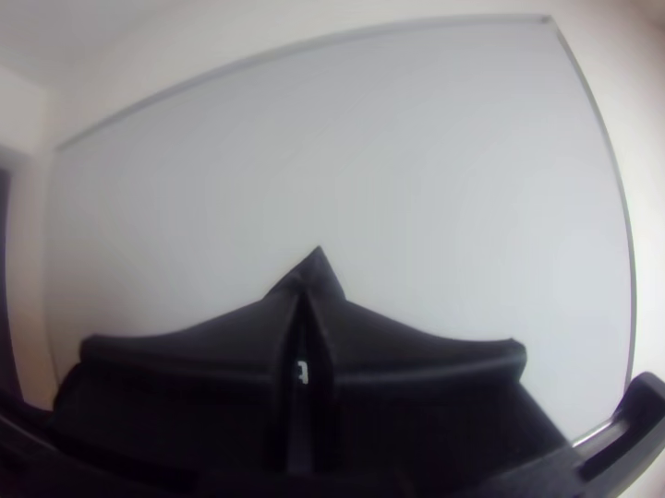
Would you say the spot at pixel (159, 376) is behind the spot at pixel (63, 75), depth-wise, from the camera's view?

no

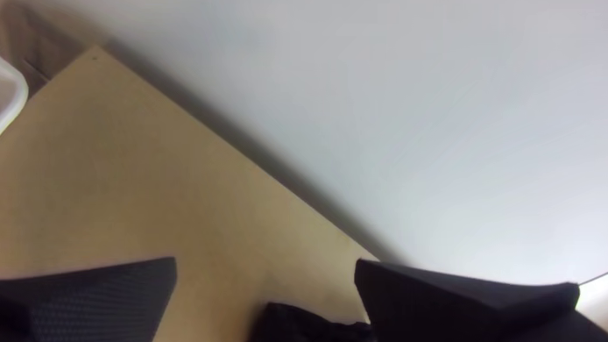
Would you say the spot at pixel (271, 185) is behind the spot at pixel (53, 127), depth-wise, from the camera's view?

yes

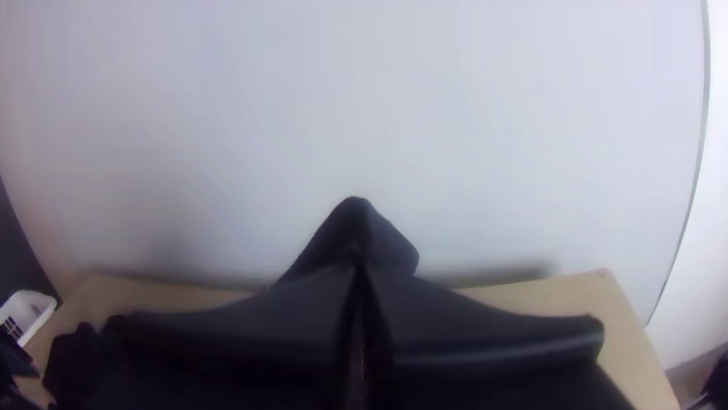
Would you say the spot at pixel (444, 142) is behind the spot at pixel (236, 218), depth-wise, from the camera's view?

no

